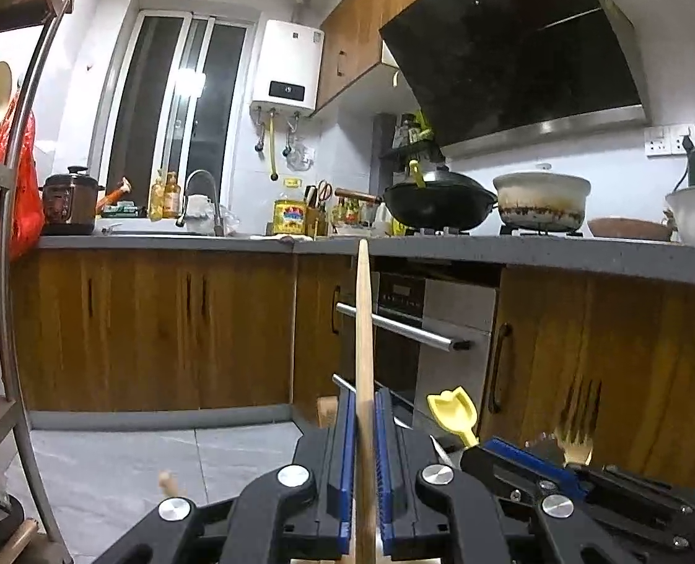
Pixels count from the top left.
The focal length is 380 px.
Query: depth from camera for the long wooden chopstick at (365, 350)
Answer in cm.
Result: The camera is 14.6 cm from the long wooden chopstick at (365, 350).
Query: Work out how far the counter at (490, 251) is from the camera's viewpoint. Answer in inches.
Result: Maybe 22.8 in.
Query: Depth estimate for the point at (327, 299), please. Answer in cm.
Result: 124.3 cm from the camera.
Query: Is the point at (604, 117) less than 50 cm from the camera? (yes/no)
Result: no
